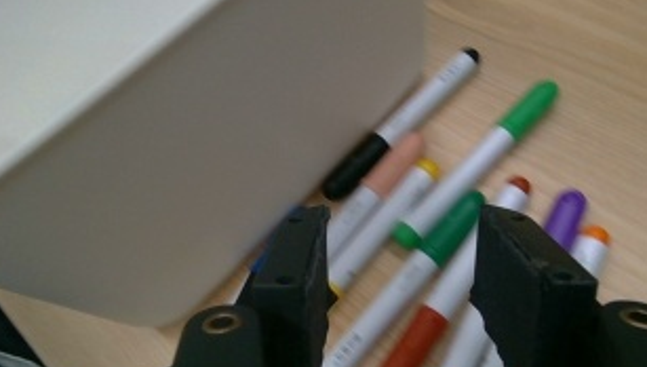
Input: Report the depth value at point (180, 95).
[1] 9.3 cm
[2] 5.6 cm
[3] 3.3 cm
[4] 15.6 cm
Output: 4
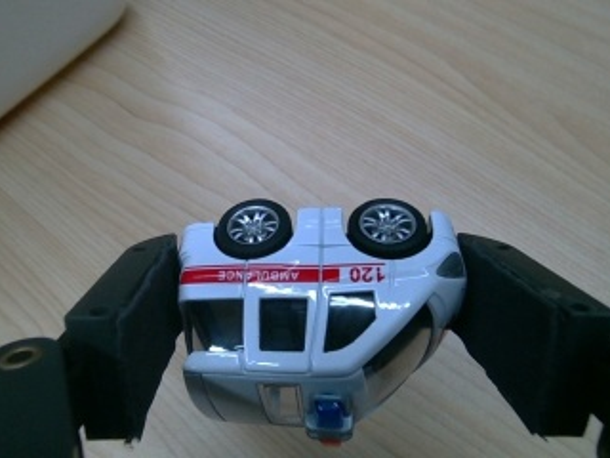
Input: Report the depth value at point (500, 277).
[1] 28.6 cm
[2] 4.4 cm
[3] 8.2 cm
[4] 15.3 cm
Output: 3
